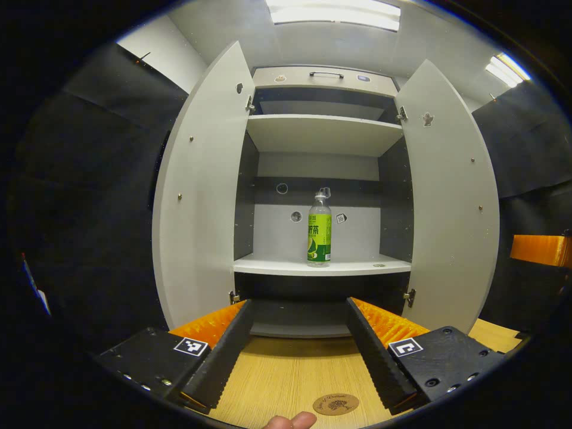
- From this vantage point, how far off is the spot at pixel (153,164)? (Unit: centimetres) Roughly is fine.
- 77 centimetres
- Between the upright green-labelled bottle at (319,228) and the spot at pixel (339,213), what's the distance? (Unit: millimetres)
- 250 millimetres
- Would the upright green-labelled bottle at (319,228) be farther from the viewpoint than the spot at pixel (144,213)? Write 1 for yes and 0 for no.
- 0
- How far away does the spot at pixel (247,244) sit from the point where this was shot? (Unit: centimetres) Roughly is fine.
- 60 centimetres
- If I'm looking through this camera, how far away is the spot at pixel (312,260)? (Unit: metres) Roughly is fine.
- 0.45 metres
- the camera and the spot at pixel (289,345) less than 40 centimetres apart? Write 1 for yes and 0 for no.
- 0
